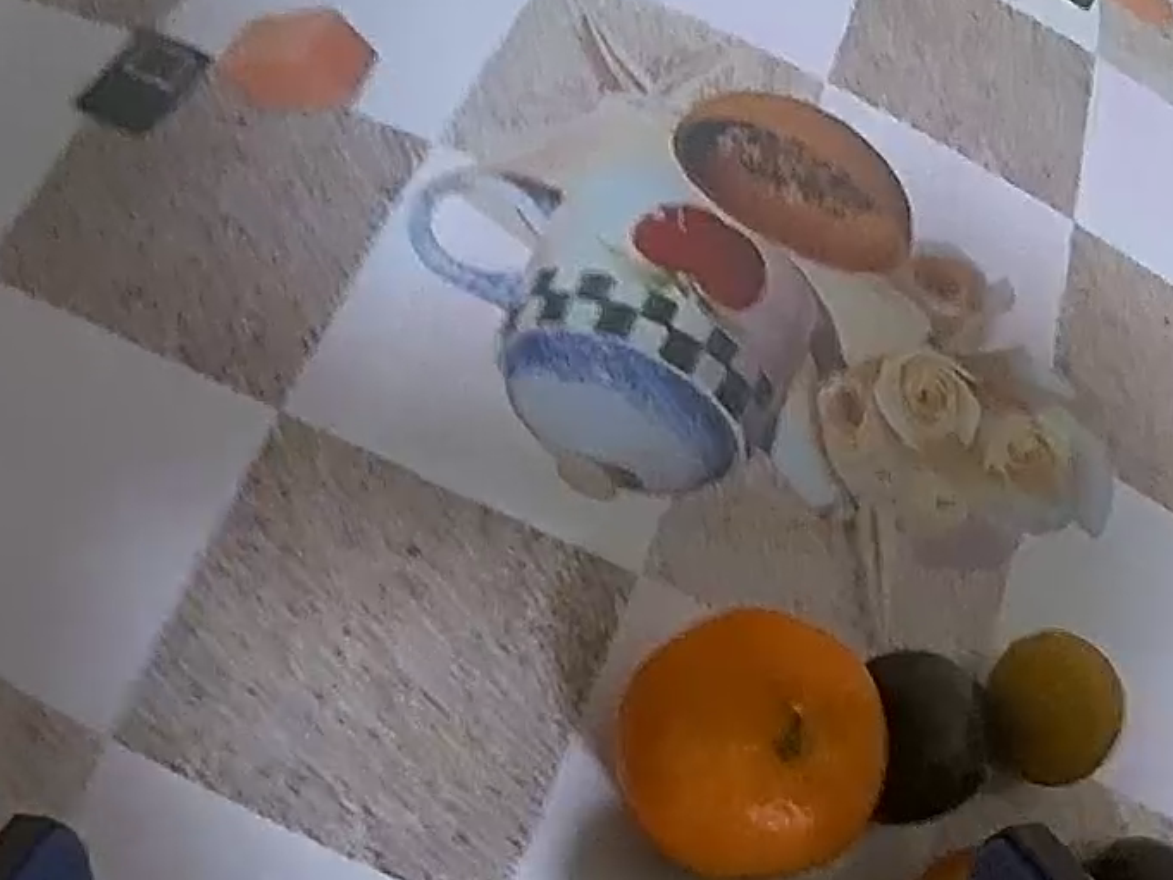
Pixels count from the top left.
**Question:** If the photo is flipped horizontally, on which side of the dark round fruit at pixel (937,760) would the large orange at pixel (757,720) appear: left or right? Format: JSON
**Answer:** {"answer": "right"}

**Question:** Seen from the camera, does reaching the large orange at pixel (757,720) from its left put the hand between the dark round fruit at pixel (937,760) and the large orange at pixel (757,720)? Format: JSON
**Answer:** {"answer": "no"}

